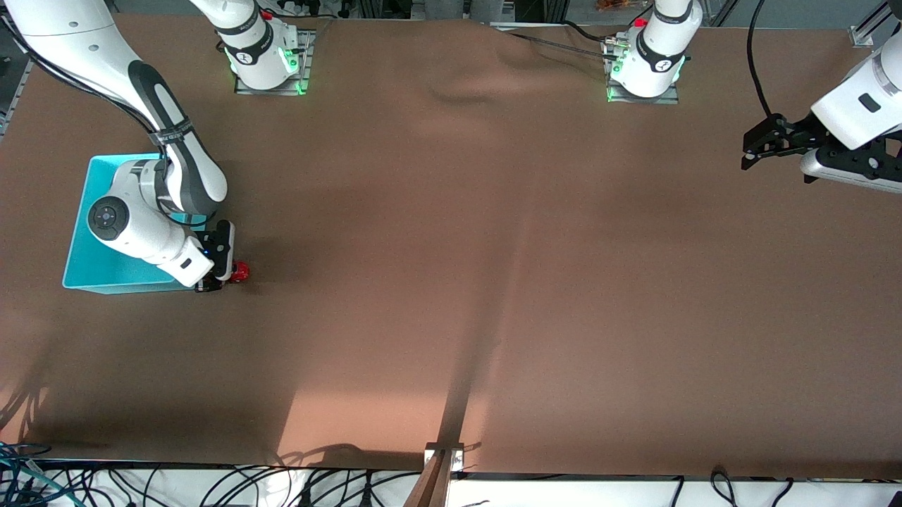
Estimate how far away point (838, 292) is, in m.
1.08
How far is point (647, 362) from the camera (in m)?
1.02
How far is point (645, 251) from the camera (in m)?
1.11
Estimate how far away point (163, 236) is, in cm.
79.4
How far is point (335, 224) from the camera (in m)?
1.13
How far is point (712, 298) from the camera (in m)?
1.07
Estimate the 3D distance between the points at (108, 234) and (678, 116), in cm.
129.2
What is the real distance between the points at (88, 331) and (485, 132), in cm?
105.4
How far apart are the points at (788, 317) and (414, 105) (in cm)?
104.5
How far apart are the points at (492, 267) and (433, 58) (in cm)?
62.1
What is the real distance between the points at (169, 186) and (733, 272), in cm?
119.7
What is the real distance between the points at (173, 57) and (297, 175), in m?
0.54
